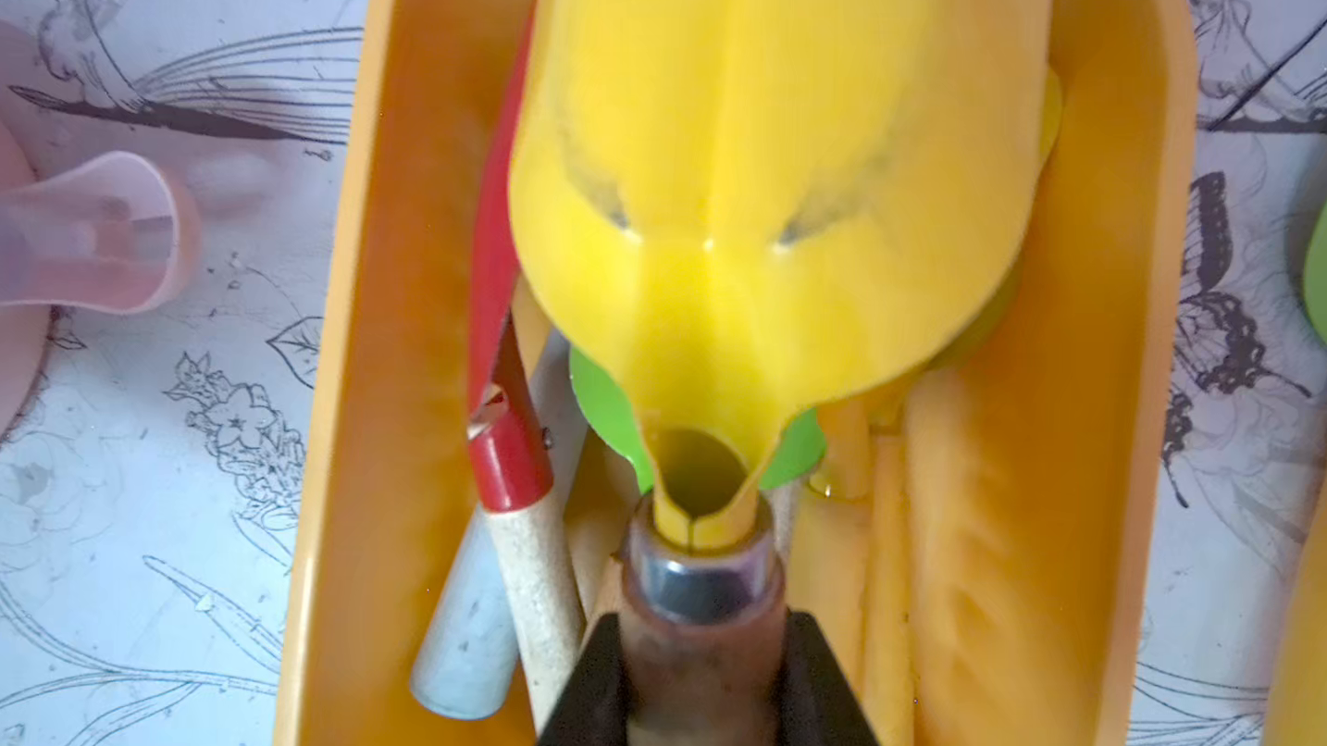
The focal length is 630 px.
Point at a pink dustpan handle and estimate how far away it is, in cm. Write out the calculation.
Location: (105, 223)
Opposite edges: (81, 165), (104, 311)
Size in pixels = sqrt((104 - 81)**2 + (311 - 165)**2) = 148 px
True size ~ 3.6 cm
Depth = focal length * true size / size in pixels = 630 * 3.6 / 148 = 15.3 cm
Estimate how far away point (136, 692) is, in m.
0.198
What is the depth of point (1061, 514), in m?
0.135
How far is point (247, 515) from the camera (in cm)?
19.7
